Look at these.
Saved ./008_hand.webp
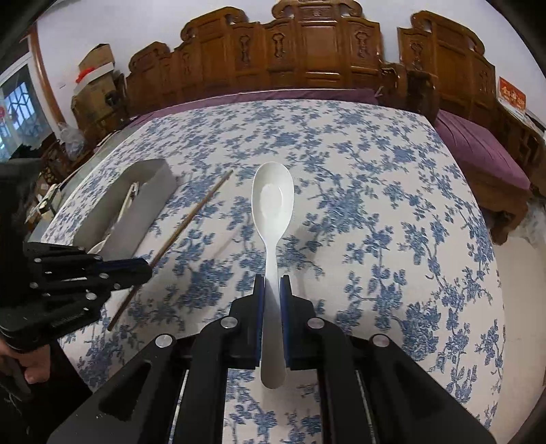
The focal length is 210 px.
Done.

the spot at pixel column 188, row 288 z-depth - 8.7 inches
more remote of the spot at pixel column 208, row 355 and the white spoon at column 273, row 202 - The white spoon at column 273, row 202
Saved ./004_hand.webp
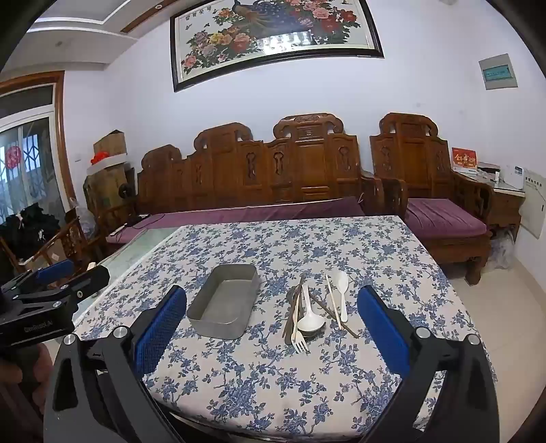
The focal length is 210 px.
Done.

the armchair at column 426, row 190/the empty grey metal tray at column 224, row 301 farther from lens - The armchair
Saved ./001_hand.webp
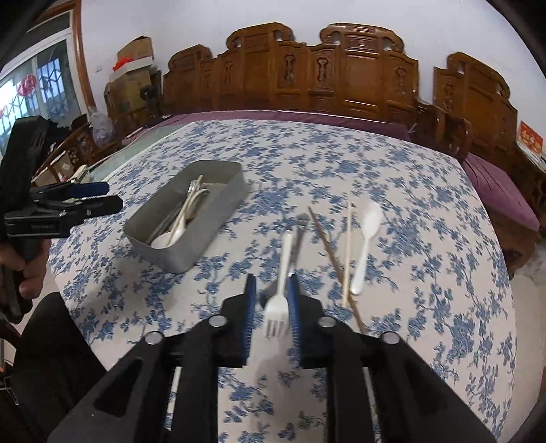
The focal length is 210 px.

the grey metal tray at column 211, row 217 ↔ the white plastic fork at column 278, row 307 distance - 6.2 inches
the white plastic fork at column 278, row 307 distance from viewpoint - 8.1 inches
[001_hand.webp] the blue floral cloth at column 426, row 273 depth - 8.8 inches
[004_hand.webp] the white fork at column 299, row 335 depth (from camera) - 13.9 inches
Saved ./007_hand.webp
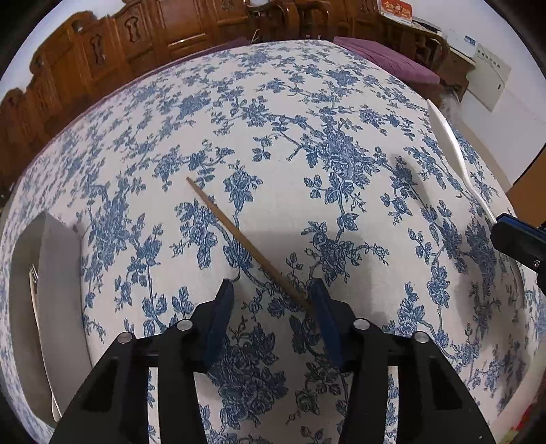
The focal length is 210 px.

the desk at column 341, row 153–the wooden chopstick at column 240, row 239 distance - 4.7 inches
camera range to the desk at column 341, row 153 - 6.9 inches
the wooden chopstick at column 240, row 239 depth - 5.7 inches
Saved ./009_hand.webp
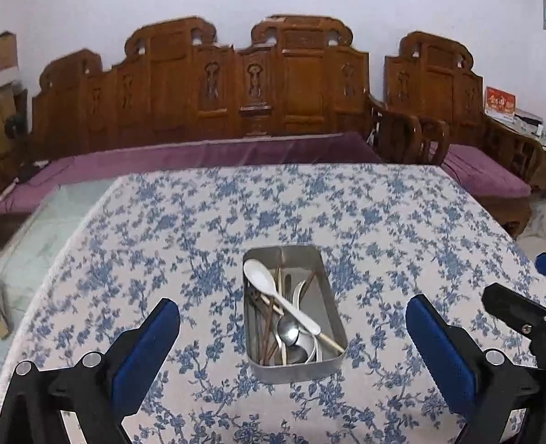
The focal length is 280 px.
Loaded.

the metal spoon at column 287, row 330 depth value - 14.2 inches
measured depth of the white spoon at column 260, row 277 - 16.1 inches
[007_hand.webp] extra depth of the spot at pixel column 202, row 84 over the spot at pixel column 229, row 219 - 4.4 inches
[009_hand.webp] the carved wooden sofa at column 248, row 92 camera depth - 52.0 inches
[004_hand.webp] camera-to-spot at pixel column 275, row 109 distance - 56.2 inches
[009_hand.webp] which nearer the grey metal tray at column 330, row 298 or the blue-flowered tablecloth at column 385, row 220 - The grey metal tray
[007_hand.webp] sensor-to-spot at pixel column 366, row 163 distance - 6.7 inches
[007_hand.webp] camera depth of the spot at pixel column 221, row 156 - 7.1 inches
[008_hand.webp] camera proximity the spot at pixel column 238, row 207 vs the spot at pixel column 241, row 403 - The spot at pixel column 241, row 403
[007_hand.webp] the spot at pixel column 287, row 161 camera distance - 6.8 inches
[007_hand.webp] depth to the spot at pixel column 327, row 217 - 5.9 inches
